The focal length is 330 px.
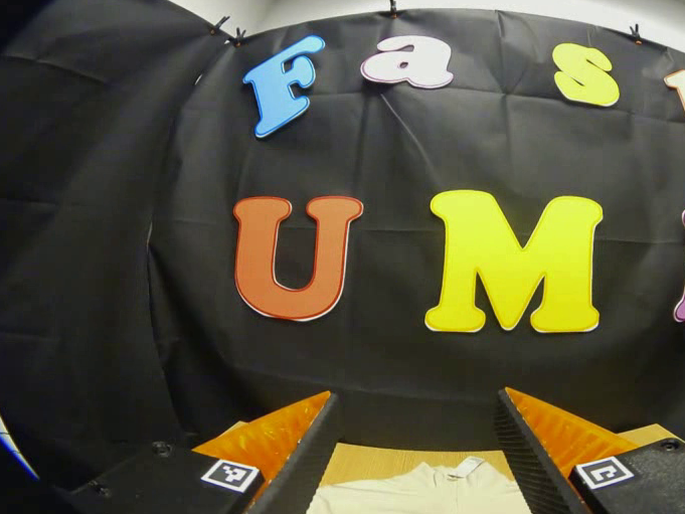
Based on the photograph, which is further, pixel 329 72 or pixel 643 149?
pixel 329 72

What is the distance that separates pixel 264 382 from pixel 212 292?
26.9 cm

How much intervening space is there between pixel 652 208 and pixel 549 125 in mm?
315

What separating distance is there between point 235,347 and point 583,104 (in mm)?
1059

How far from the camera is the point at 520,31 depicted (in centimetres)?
57.0

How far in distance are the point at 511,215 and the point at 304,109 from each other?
1.844ft

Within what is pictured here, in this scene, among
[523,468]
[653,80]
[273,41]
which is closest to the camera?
[523,468]

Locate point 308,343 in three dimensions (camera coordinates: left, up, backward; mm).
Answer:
(80, -208, -670)

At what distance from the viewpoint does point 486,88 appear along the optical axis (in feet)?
1.924

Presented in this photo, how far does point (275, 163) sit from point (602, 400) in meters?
0.973

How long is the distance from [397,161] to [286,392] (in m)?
0.631

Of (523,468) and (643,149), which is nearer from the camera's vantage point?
(523,468)

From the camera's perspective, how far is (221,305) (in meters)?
0.734

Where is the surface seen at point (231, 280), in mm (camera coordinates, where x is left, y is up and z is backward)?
(267, -60, -737)

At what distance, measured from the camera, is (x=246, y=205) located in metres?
0.736

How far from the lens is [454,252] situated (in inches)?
22.56

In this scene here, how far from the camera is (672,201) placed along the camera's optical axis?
41.0cm

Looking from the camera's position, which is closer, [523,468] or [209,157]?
[523,468]

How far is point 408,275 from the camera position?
60.4 centimetres

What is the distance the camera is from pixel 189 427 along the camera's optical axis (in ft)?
2.451

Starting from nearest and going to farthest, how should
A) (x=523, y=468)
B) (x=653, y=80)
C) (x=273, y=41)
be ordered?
1. (x=523, y=468)
2. (x=653, y=80)
3. (x=273, y=41)

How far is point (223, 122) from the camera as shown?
0.769 meters

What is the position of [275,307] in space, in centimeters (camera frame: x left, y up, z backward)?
(15.3, -12.3, -69.8)
